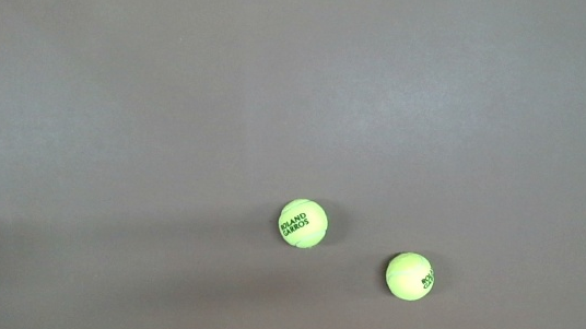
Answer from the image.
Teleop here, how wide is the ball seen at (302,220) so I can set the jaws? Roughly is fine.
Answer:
7 cm
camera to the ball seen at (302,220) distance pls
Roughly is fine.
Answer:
59 cm
